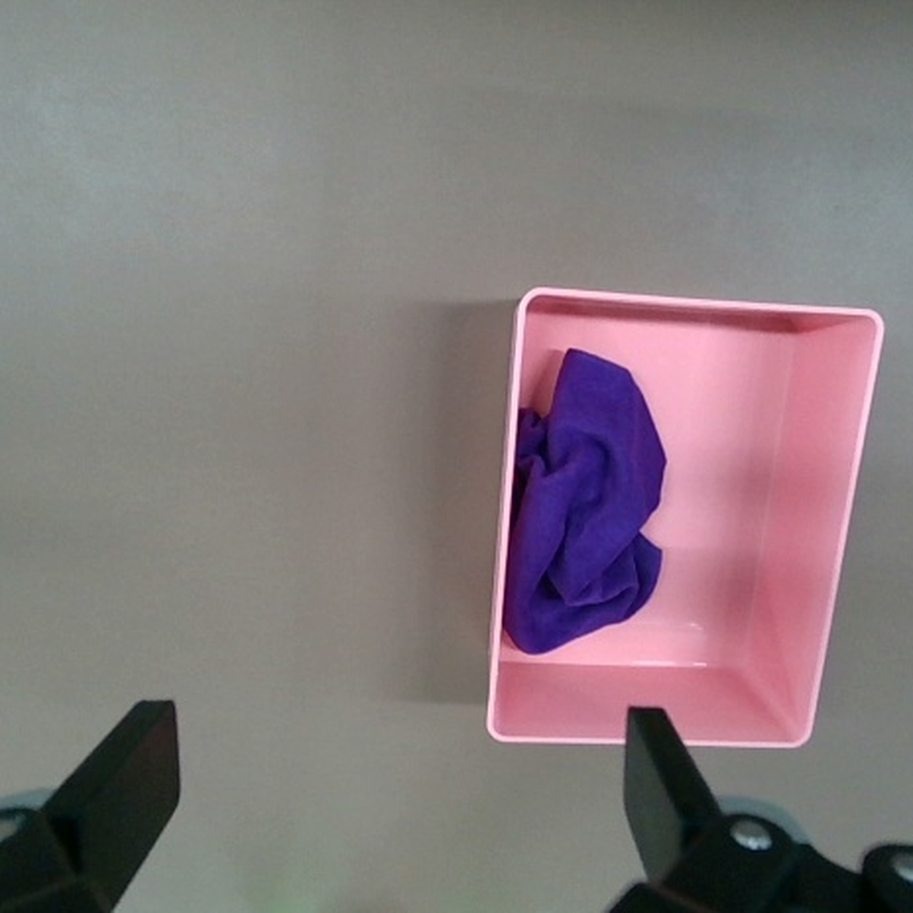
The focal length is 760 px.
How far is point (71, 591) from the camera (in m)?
0.608
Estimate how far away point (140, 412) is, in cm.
57.9
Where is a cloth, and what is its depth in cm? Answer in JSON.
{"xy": [591, 502], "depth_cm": 57.6}
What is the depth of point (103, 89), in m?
0.531
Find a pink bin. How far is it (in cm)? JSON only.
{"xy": [819, 540], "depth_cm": 54.9}
